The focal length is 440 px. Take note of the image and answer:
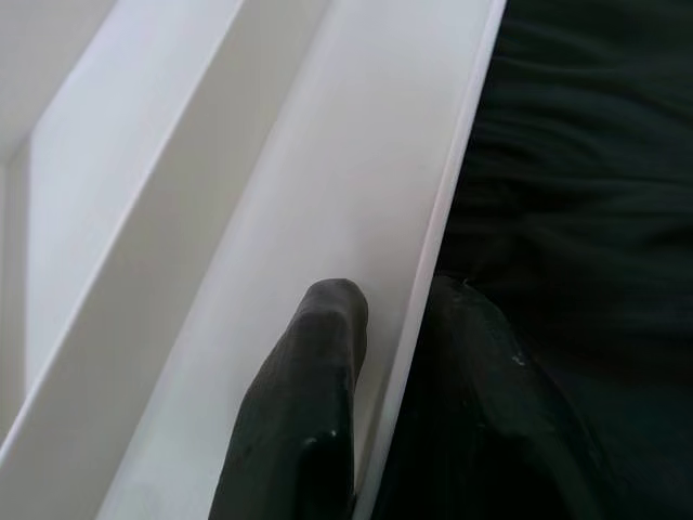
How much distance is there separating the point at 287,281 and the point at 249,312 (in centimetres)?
1.3

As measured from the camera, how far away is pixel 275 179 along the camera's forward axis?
5.53 inches

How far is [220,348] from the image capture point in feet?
0.384

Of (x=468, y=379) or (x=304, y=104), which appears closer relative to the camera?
(x=468, y=379)

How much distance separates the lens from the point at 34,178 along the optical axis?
19.6cm

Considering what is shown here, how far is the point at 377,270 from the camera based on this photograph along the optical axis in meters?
0.113

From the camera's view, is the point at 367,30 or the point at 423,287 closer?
the point at 423,287

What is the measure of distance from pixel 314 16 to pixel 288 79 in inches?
1.19

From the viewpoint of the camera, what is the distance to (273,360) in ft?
0.222

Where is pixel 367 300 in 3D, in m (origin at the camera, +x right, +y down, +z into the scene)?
(0.004, 0.010, 0.106)

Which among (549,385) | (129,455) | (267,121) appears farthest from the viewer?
(267,121)

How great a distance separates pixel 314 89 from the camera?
0.157 metres

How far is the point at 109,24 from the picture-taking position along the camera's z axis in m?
0.220

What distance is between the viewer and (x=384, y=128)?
140 millimetres

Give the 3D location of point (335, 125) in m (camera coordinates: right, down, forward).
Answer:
(-0.005, -0.045, 0.146)

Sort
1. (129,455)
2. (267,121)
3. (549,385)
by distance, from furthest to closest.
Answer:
(267,121)
(129,455)
(549,385)

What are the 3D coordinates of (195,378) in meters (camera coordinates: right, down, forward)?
(-0.040, 0.031, 0.115)

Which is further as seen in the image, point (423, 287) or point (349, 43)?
point (349, 43)

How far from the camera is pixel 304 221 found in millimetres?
130

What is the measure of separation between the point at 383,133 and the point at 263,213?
4.5 cm

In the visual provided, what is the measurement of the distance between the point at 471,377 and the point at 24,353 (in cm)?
14.1

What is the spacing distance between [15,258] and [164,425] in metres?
0.110

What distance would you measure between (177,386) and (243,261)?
38 millimetres
